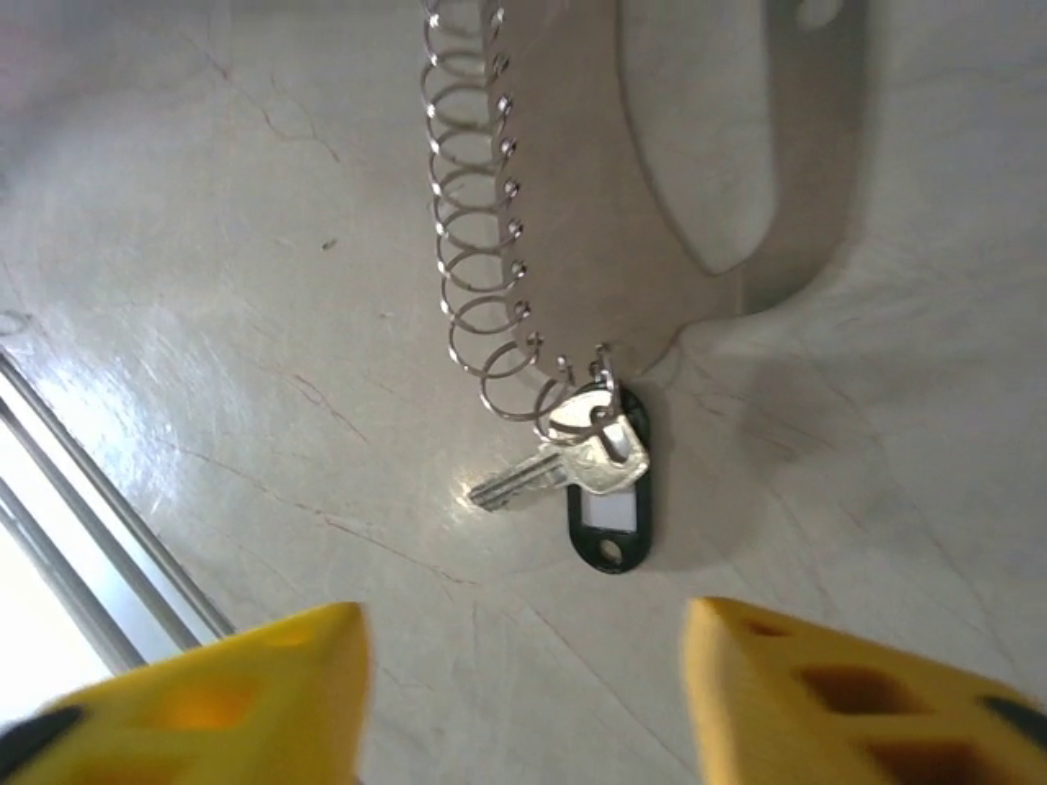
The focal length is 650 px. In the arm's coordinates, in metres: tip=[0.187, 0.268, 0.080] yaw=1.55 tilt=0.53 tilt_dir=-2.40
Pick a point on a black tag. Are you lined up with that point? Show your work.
Black tag: at (606, 517)
Spot straight below the gripper: (634, 513)
Offset right in the picture: about -0.008 m
Offset up in the picture: about -0.002 m
Picture right, in the arm's axes = (cos(yaw), sin(yaw)) = (cos(1.55), sin(1.55)) = (0.021, 1.000)
Picture up, in the arm's axes = (-sin(yaw), cos(yaw)) = (-1.000, 0.021)
Move = offset right * picture right + offset up * picture up = -0.008 * (0.021, 1.000) + (-0.002) * (-1.000, 0.021) = (0.002, -0.008) m
Target = tip + move = (0.187, 0.268) + (0.002, -0.008) = (0.189, 0.260) m
Length of the move = sqrt(0.002^2 + (-0.008)^2) = 0.008 m
Lined up (within 0.02 m)? 0.008 < 0.02, so yes
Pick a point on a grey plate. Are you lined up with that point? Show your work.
Grey plate: at (745, 180)
Spot straight below the gripper: (634, 513)
Offset right in the picture: about 0.024 m
Offset up in the picture: about 0.078 m
Picture right, in the arm's axes = (cos(yaw), sin(yaw)) = (cos(1.55), sin(1.55)) = (0.021, 1.000)
Picture up, in the arm's axes = (-sin(yaw), cos(yaw)) = (-1.000, 0.021)
Move = offset right * picture right + offset up * picture up = 0.024 * (0.021, 1.000) + 0.078 * (-1.000, 0.021) = (-0.077, 0.026) m
Target = tip + move = (0.187, 0.268) + (-0.077, 0.026) = (0.110, 0.294) m
Length of the move = sqrt((-0.077)^2 + 0.026^2) = 0.081 m
Lined up (within 0.02 m)? 0.081 >= 0.02, so no
